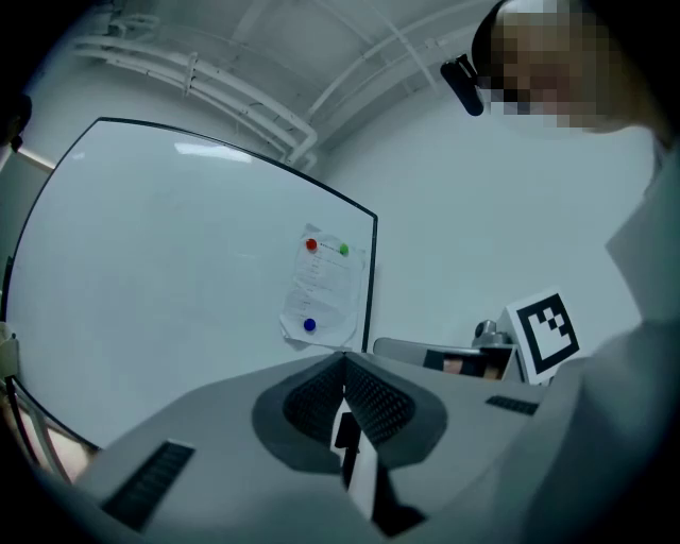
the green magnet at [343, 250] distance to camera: 47.4 cm
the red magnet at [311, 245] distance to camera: 41.8 cm
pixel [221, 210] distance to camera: 30.8 cm
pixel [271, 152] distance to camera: 129.9 cm
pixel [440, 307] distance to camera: 50.6 cm
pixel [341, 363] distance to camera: 9.9 cm
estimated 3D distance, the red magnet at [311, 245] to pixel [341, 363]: 35.4 cm
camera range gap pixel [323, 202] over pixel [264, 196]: 10.3 cm
